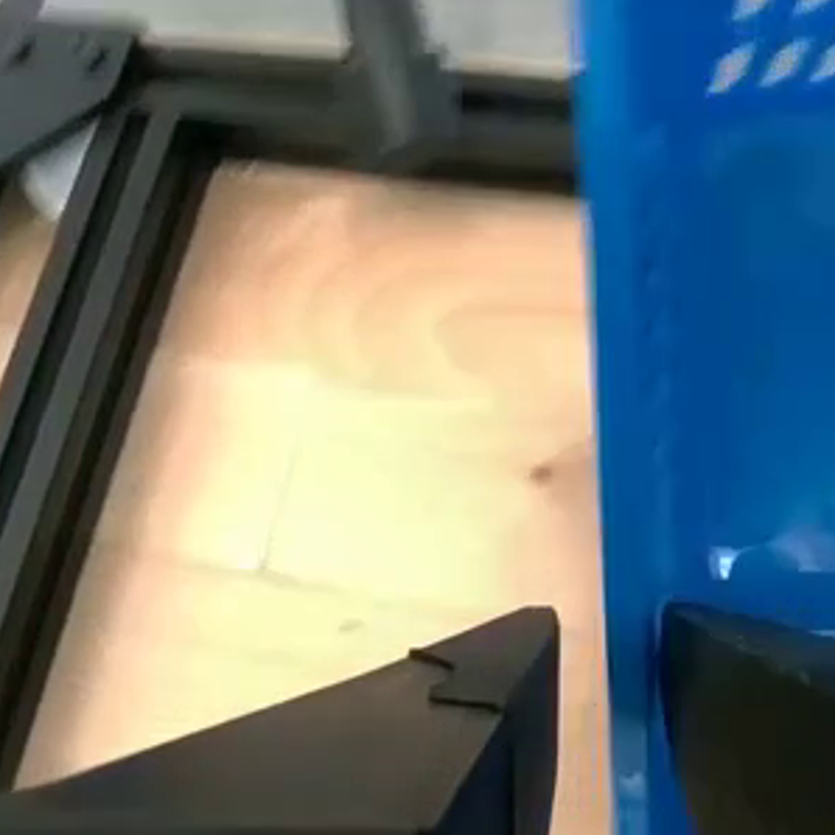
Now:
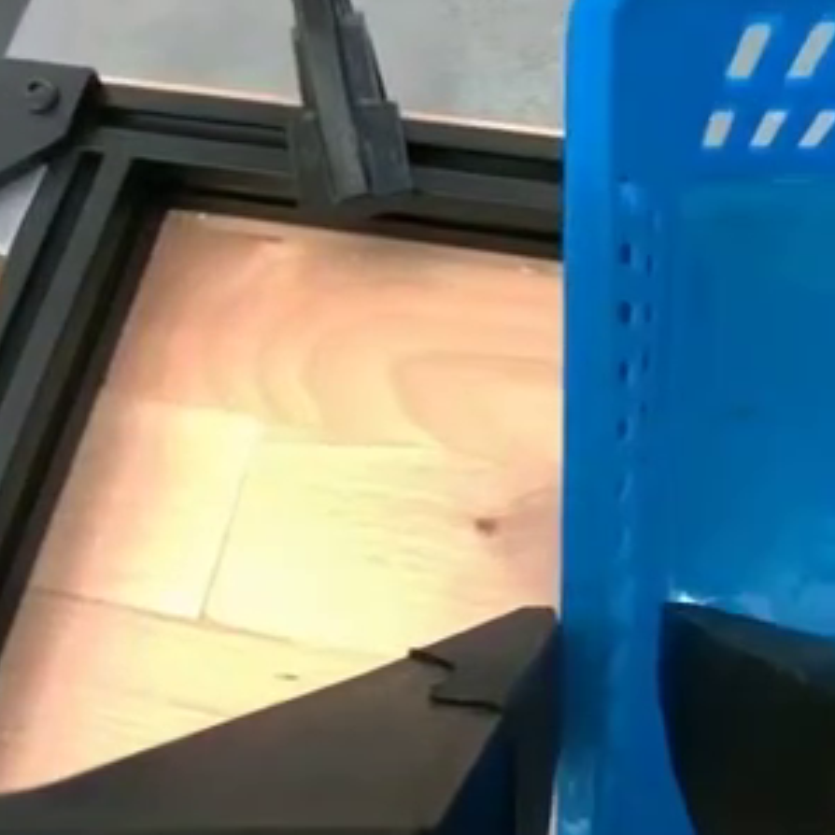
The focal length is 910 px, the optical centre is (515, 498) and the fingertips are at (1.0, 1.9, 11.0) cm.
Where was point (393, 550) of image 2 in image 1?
[446, 502]
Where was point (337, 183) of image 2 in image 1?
[384, 134]
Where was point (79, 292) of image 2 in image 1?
[132, 251]
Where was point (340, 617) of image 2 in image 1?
[397, 570]
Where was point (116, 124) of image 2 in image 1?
[163, 81]
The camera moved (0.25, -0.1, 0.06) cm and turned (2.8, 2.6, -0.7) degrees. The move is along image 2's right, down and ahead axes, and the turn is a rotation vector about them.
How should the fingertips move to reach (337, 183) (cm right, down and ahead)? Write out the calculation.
In image 1: (384, 134)
Lens distortion: small, but the point shifts too little to triangulate reliably
Depth by eye ~ 20.0 cm
Right of the camera = (x - centre x) * depth / focal length = (337 - 515) * 20.0 / 910 = -3.9 cm
Down from the camera = (y - centre y) * depth / focal length = (183 - 498) * 20.0 / 910 = -6.9 cm
From the fingertips = (right, down, depth) - fingertips = (-3.9, -6.9, 20.0) - (1.0, 1.9, 11.0) = (-4.9, -8.8, 9.0) cm
Is that point where the fingertips would close? no
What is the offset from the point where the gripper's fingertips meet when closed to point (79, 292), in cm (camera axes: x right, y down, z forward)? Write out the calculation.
In image 1: (132, 251)
Lens distortion: small, but the point shifts too little to triangulate reliably
Depth by eye ~ 20.7 cm
Right of the camera = (x - centre x) * depth / focal length = (79 - 515) * 20.7 / 910 = -9.9 cm
Down from the camera = (y - centre y) * depth / focal length = (292 - 498) * 20.7 / 910 = -4.7 cm
From the fingertips = (right, down, depth) - fingertips = (-9.9, -4.7, 20.7) - (1.0, 1.9, 11.0) = (-10.9, -6.6, 9.7) cm
Is that point where the fingertips would close? no
